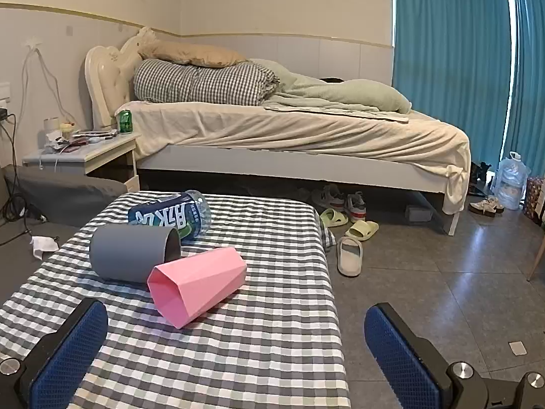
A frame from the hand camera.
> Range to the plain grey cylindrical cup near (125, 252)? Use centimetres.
About 33.5 centimetres.
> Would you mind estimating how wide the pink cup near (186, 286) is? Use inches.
Around 2.3 inches across.
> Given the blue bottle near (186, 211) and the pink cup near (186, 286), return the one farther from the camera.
The blue bottle is farther.
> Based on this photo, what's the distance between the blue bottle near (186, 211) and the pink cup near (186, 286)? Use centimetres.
Roughly 17.1 centimetres in a straight line.
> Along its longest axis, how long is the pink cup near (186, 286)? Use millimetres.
I'd put the pink cup near (186, 286) at 108 millimetres.
